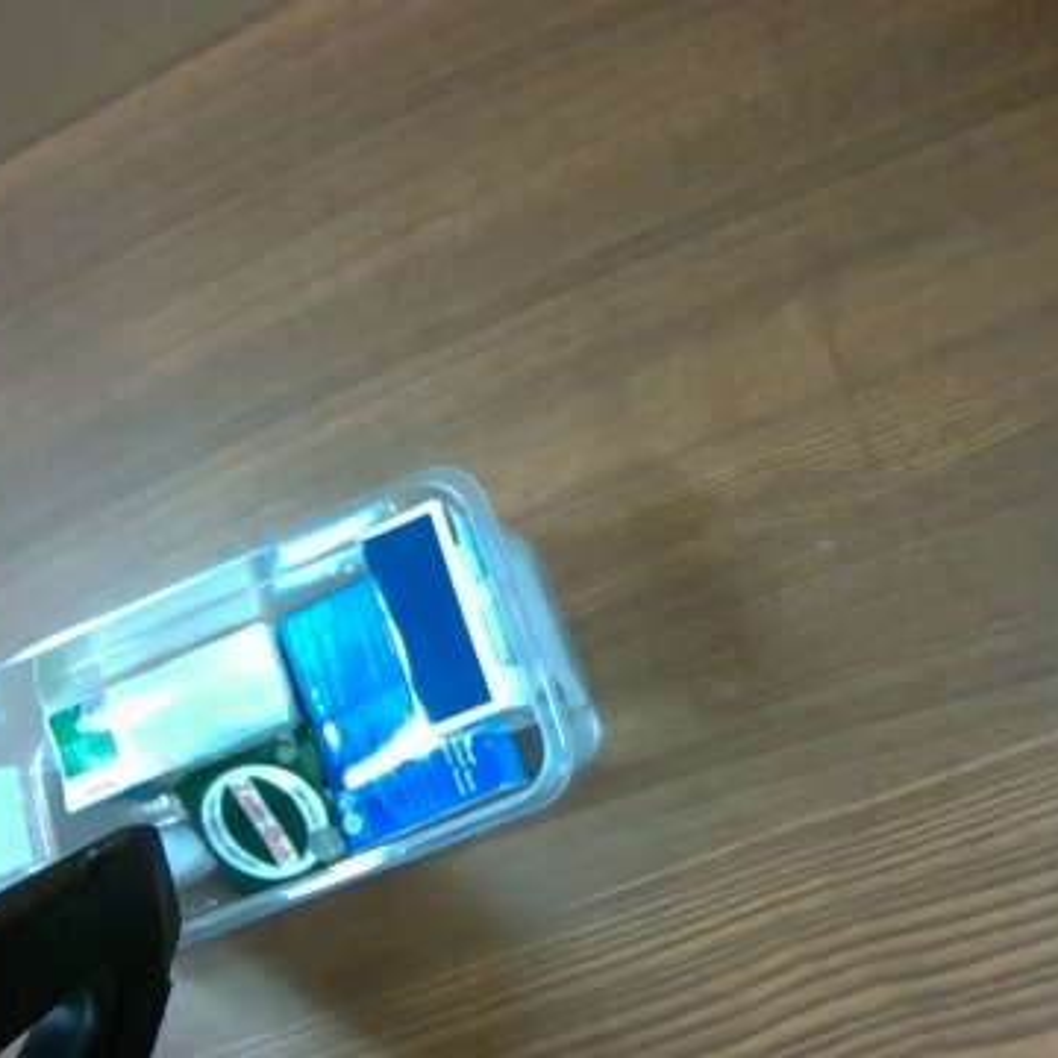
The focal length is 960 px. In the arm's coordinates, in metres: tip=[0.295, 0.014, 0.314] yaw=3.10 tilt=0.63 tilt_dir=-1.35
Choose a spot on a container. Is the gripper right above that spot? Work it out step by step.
Container: pixel (210, 718)
Spot straight below the gripper: (798, 735)
Offset right in the picture ≈ -0.265 m
Offset up in the picture ≈ 0.004 m
Picture right, in the arm's axes = (cos(yaw), sin(yaw)) = (cos(3.10), sin(3.10)) = (-0.999, 0.042)
Picture up, in the arm's axes = (-sin(yaw), cos(yaw)) = (-0.042, -0.999)
Move = offset right × picture right + offset up × picture up = -0.265 × (-0.999, 0.042) + 0.004 × (-0.042, -0.999) = (0.265, -0.015) m
Target = tip + move = (0.295, 0.014) + (0.265, -0.015) = (0.560, -0.001) m
Distance to move = √(0.265² + (-0.015)²) = 0.265 m
Lined up (within 0.02 m)? 0.265 ≥ 0.02, so no
